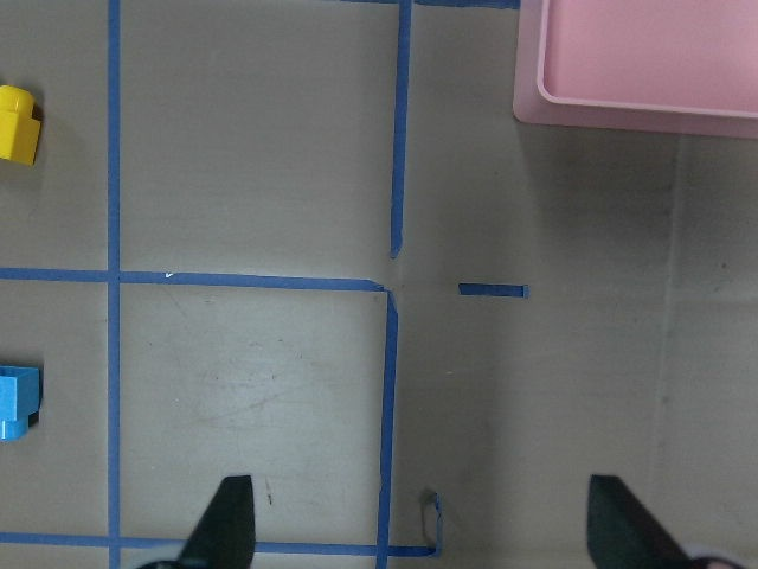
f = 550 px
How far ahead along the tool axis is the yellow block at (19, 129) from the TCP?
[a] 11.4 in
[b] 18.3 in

[a]

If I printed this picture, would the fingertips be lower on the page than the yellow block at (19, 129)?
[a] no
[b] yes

[b]

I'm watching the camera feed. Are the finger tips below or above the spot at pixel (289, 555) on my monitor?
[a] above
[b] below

[a]

